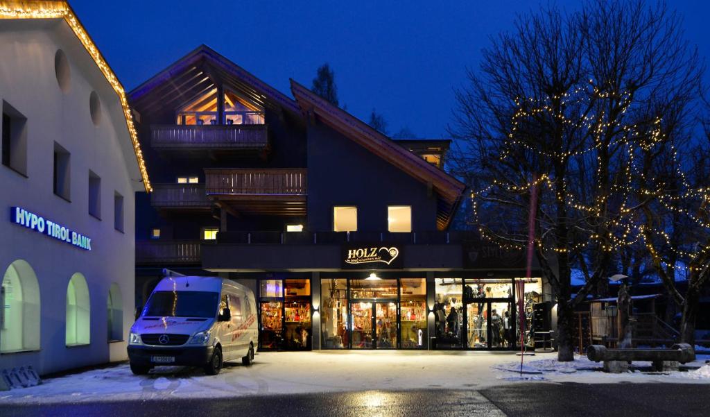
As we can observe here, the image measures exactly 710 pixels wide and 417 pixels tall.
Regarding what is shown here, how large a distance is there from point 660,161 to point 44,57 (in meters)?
21.8

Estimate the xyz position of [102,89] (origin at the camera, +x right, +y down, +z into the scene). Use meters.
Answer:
(-7.40, -3.49, 23.42)

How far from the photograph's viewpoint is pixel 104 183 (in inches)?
941

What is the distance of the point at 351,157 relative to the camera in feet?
105

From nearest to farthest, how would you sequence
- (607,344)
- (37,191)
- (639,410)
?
(639,410) → (37,191) → (607,344)

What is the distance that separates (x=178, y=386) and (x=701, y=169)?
18976 millimetres

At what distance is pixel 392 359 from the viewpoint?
2542cm

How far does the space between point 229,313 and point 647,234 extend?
478 inches

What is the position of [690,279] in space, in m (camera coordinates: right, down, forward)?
(9.62, 2.05, 22.92)

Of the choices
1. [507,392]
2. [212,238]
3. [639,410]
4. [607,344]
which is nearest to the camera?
[639,410]

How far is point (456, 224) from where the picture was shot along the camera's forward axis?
65.5 metres

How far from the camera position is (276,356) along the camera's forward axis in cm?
2670

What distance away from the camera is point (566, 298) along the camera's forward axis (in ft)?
74.7

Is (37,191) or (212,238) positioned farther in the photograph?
(212,238)

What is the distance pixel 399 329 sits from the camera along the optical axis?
3116 cm

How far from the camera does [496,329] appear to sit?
30969 millimetres

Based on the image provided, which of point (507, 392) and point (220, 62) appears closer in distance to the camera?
point (507, 392)

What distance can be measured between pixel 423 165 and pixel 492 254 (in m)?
4.26

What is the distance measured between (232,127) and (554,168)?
52.7ft

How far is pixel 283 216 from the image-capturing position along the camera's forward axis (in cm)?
3531

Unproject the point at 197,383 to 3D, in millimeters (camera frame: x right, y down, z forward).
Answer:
(-3243, 3592, 16453)

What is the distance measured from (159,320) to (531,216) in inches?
408

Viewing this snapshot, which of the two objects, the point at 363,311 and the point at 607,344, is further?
the point at 363,311
